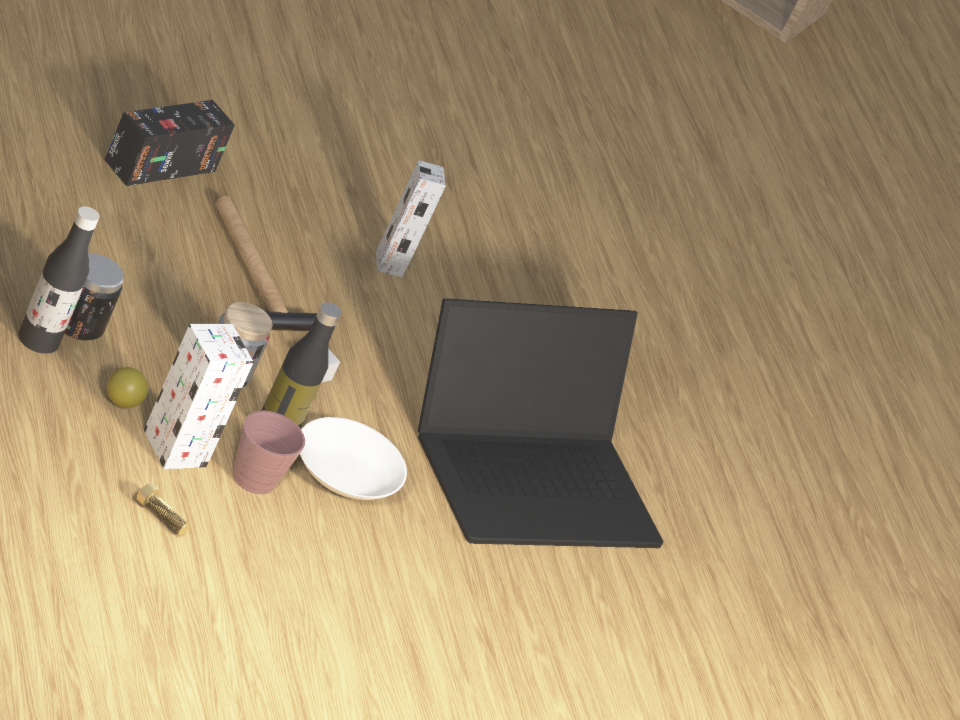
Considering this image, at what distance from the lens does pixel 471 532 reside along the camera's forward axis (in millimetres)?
4925

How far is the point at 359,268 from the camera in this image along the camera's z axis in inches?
209.77

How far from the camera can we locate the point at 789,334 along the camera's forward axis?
5638mm

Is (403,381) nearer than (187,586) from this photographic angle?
No

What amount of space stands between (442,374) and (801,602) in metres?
0.62

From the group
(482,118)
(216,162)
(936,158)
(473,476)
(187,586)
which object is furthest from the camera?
(936,158)

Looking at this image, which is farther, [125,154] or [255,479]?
[125,154]

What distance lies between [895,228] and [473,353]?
121.6 cm

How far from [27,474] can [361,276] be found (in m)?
0.81

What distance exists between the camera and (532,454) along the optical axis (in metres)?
5.12

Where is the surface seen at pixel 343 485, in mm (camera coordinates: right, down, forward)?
(-191, 175, 4910)

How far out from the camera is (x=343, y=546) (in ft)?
15.80

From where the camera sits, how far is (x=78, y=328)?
492.1cm

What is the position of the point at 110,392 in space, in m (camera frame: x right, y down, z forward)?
(-0.509, 0.045, 4.838)

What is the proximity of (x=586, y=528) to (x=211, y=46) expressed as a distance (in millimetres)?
1125

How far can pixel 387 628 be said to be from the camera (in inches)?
185.85

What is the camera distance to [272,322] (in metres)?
5.11
